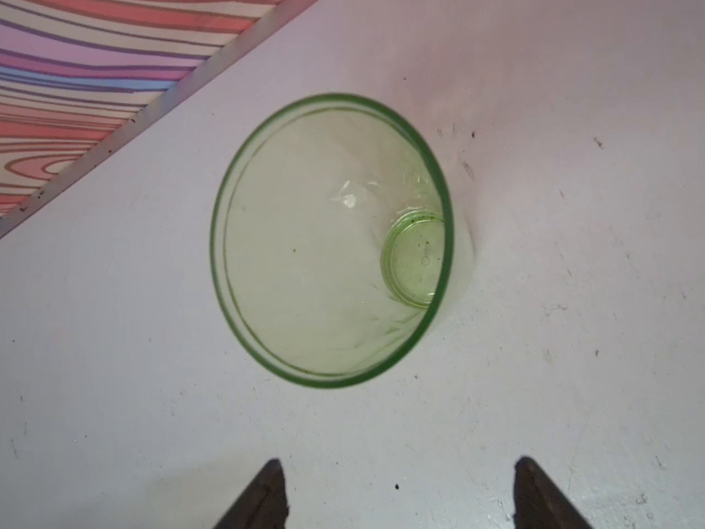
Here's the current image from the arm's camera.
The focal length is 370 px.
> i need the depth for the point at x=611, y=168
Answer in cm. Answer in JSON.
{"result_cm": 19.8}
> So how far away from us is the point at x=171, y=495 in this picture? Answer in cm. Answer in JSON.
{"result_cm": 33.7}
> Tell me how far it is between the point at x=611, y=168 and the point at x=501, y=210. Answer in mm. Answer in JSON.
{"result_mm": 64}
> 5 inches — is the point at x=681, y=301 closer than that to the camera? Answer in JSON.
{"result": false}
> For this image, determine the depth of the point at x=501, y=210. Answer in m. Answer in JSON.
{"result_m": 0.225}
